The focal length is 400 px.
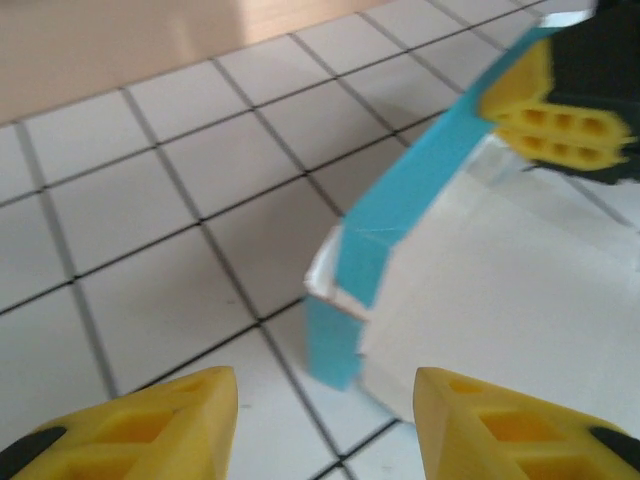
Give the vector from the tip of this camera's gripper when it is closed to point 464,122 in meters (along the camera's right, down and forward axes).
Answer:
(0.072, -0.094, 0.104)

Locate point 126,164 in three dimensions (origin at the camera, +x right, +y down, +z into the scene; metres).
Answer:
(-0.170, -0.069, 0.349)

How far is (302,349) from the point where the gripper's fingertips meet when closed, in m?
0.175

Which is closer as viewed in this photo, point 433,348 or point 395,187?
point 395,187

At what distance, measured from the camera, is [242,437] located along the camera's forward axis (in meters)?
0.235

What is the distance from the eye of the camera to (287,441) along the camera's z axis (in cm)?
23.4

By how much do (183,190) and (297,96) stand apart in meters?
0.157

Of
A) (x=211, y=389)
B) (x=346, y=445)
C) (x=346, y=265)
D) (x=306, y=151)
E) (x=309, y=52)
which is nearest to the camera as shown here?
(x=211, y=389)

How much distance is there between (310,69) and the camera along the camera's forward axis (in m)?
0.429

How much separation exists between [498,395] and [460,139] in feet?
0.475

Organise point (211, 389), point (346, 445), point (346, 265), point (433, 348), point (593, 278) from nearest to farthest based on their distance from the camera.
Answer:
point (211, 389) < point (346, 265) < point (346, 445) < point (433, 348) < point (593, 278)

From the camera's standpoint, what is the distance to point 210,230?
0.314 m

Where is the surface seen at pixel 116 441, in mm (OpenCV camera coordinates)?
(-34, 34, 67)

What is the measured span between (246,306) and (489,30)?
17.77 inches

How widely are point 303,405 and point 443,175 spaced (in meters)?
0.162

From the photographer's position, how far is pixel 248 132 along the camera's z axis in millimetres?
374

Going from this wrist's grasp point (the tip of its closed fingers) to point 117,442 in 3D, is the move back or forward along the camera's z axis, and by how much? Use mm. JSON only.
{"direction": "back", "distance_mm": 32}

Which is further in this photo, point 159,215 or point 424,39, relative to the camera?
point 424,39

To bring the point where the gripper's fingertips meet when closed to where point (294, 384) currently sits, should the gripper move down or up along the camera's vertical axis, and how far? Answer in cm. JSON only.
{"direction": "down", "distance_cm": 5.7}

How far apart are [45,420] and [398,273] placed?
0.814 ft

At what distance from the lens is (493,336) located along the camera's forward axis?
0.895ft

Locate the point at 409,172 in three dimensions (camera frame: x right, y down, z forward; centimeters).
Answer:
(4.1, -3.2, 17.9)

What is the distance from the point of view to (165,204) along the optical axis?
0.326 metres

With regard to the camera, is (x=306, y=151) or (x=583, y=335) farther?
(x=306, y=151)

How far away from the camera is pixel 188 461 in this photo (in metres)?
0.064

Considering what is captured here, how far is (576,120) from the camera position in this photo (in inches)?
6.68

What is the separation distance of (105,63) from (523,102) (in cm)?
37.8
